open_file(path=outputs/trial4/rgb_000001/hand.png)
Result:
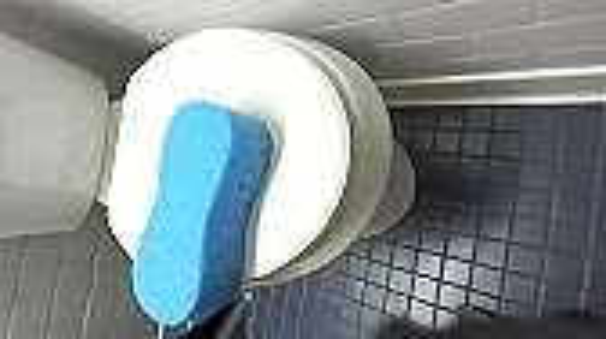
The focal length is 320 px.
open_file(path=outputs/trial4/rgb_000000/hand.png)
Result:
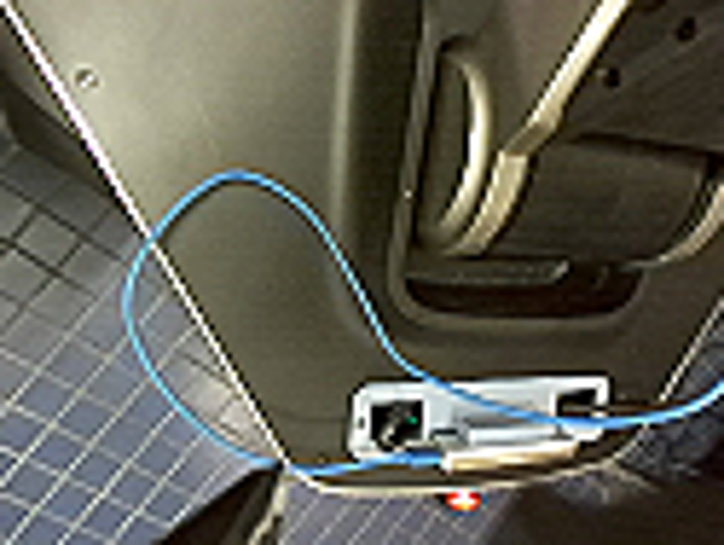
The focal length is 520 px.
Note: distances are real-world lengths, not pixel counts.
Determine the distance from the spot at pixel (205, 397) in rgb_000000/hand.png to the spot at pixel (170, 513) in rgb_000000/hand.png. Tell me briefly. Around 17.7 centimeters.
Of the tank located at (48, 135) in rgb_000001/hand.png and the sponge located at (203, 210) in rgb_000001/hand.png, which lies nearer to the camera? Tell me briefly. Closer: the sponge
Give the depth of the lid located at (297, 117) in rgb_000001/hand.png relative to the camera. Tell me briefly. Around 33.8 centimeters.
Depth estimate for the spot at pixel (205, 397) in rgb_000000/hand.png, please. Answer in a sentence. I'd say 69.0 centimeters.
